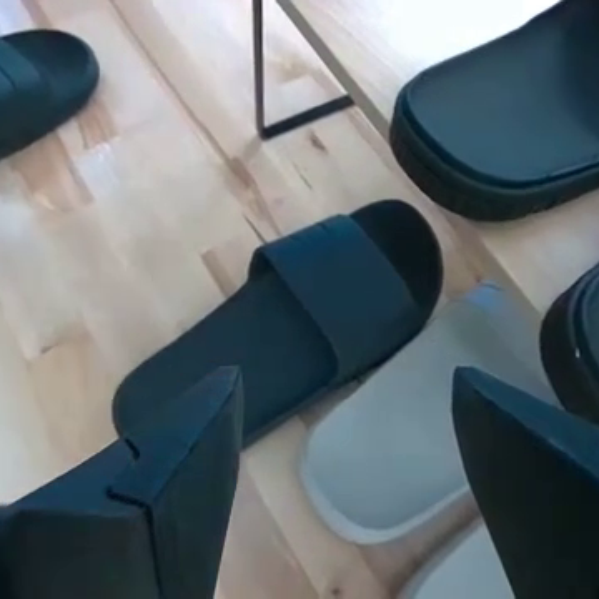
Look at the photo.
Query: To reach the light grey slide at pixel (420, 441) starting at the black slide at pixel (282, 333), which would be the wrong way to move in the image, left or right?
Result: left
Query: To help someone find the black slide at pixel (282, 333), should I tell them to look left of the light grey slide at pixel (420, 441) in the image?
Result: yes
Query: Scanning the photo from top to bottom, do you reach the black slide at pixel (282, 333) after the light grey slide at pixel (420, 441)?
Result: no
